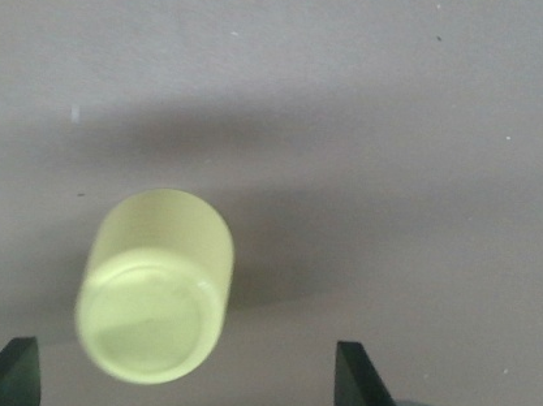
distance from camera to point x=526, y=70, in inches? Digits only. 11.1
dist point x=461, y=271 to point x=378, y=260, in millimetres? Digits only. 50
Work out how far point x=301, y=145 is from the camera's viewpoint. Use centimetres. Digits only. 27.3
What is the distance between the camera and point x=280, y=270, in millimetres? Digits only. 286
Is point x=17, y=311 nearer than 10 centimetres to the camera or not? No.
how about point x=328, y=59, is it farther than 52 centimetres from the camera No.
